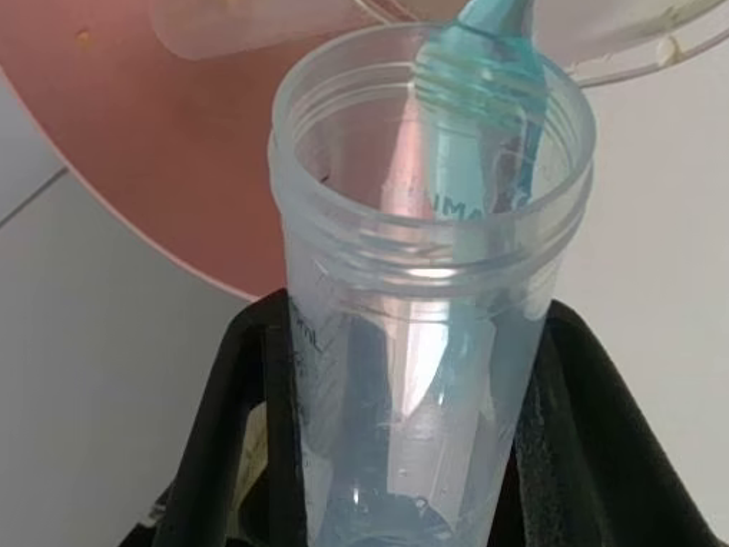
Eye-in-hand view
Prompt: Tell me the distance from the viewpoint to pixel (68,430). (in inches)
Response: around 21.6 inches

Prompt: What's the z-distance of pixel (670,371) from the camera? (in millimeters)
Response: around 318 millimeters

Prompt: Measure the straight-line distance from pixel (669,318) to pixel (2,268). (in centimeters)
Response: around 29.6 centimeters

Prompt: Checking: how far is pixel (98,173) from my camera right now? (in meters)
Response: around 0.281 meters

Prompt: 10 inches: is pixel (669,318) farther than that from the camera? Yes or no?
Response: yes

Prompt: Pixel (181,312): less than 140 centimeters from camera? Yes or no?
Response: yes

